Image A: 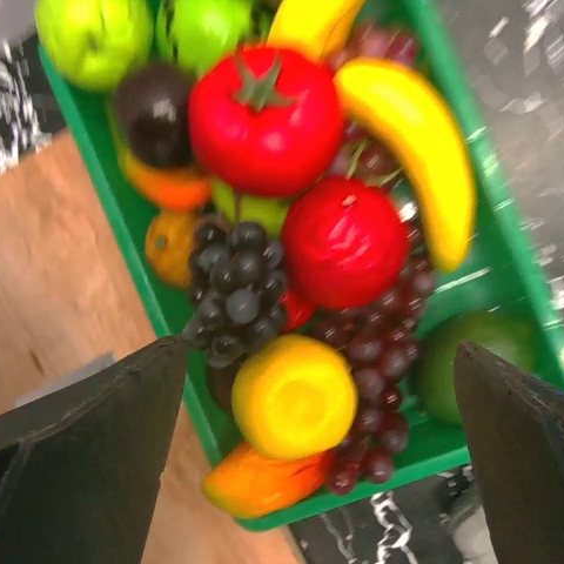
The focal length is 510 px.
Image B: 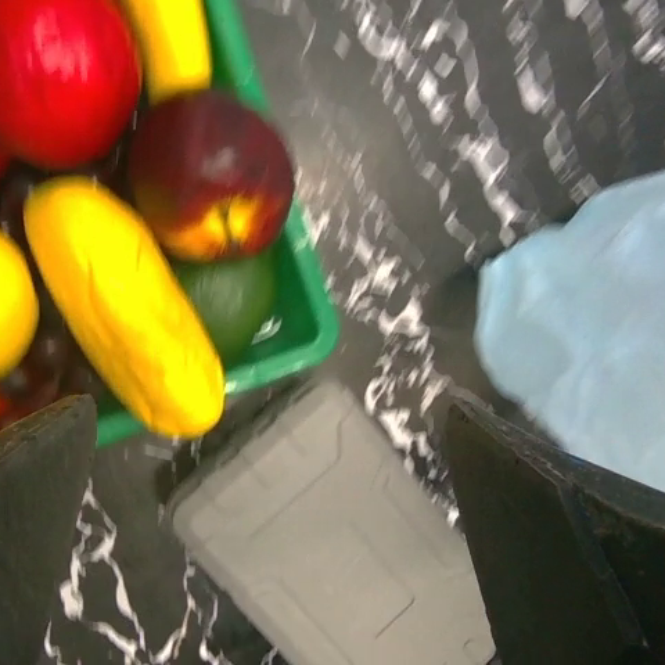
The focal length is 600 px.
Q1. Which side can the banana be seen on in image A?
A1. right

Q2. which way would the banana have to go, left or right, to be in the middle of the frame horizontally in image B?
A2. right

